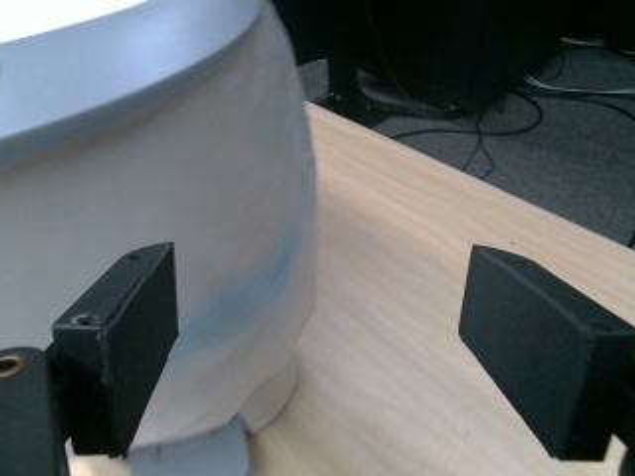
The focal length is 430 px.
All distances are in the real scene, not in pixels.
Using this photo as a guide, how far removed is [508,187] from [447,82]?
1.599ft

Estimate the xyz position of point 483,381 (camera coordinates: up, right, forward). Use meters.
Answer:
(-0.095, 0.109, 0.294)

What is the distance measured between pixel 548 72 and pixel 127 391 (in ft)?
7.313

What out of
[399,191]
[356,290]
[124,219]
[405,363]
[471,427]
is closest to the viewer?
[124,219]

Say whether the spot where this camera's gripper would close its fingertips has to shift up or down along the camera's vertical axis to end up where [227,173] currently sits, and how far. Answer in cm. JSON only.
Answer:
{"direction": "up", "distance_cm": 3.1}

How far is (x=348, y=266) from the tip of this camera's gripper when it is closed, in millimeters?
258

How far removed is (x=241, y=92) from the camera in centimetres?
14.1

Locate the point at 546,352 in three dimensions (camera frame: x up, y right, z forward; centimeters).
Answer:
(-1.9, 3.9, 7.7)

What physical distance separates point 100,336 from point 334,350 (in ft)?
0.876

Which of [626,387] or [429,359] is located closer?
[626,387]

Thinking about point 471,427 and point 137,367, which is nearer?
point 137,367

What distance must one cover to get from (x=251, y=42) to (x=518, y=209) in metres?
0.336

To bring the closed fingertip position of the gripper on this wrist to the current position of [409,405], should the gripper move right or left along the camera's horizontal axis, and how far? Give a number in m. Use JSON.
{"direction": "right", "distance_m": 0.061}

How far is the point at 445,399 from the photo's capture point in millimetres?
287

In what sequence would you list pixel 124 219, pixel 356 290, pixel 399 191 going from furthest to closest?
pixel 399 191 → pixel 356 290 → pixel 124 219

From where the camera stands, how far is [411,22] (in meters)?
1.581

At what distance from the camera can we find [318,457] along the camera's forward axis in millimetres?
265

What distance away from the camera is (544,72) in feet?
6.302

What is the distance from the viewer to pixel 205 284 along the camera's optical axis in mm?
165

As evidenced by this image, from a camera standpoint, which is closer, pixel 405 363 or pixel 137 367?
pixel 137 367

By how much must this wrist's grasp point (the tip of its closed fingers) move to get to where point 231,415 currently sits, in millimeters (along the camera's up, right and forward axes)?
(-96, -49, 136)

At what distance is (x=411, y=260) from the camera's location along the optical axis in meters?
0.370

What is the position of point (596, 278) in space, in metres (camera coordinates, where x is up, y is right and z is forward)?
(-0.031, 0.212, 0.348)

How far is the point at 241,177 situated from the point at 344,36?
150.1cm

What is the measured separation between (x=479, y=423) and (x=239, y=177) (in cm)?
22.4

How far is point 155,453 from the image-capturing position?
241 mm

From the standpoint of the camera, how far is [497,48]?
1.566 meters
